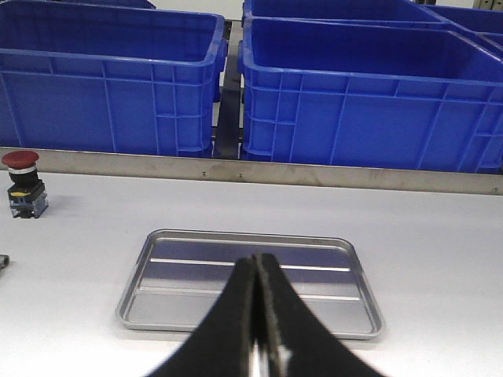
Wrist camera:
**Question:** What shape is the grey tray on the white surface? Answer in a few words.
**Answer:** Rectangular with rounded corners

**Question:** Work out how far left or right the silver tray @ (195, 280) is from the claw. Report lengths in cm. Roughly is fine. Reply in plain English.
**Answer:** Measured left/right from the fingertips, the silver tray @ (195, 280) sits 6 centimeters left.

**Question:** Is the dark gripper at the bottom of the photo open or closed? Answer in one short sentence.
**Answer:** The gripper looks closed.

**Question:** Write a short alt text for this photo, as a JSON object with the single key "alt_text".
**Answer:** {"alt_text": "A dark gripper in front of an empty grey tray on a white surface, with blue plastic bins behind and a small red-topped dark object on the left."}

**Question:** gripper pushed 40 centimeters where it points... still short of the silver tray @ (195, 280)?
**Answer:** Nope

